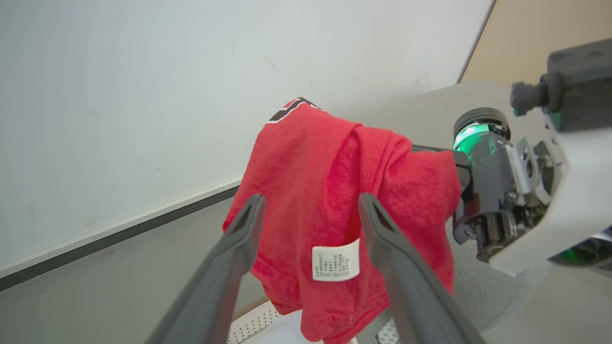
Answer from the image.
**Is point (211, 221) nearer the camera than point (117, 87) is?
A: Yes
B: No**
B

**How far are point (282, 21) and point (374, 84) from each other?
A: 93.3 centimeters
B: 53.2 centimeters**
B

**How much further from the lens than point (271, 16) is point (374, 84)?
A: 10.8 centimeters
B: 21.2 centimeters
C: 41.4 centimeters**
C

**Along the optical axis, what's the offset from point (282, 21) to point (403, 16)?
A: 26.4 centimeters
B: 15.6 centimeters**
A

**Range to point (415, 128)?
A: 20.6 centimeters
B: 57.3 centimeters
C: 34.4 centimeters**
B

